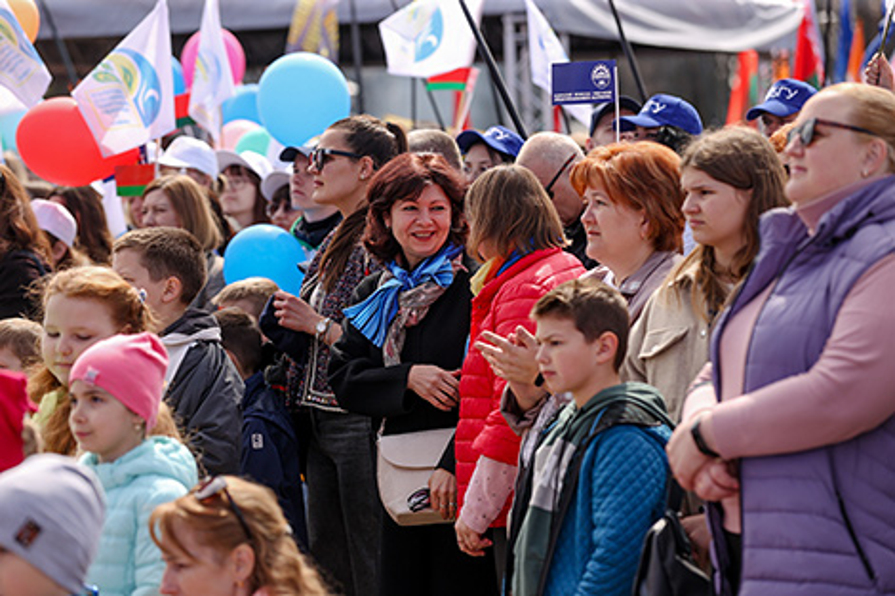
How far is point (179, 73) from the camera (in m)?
17.877
